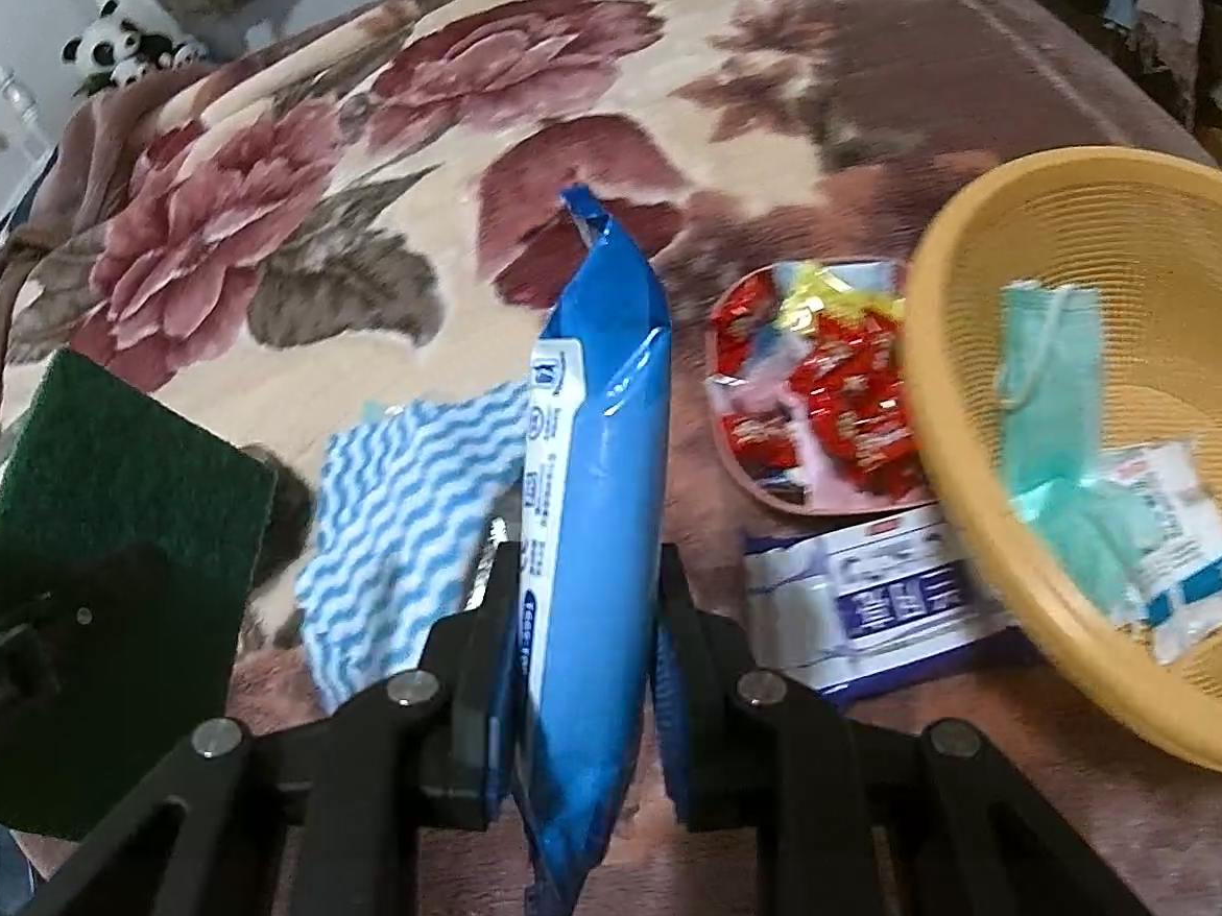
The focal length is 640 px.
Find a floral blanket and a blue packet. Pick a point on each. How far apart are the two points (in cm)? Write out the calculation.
Floral blanket: at (336, 226), depth: about 58.6 cm
Blue packet: at (597, 438), depth: about 9.3 cm
Gap across the image: about 30.7 cm
Depth gap = 58.6 - 9.3 = 49.3 cm
Straight-line distance = sqrt(gap across the image^2 + depth gap^2) = sqrt(30.7^2 + 49.3^2) = 58.1 cm
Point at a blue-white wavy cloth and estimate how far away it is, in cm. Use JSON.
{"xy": [411, 485], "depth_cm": 30.3}
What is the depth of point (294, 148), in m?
0.800
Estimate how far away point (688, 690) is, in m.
0.079
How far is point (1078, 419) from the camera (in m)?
0.196
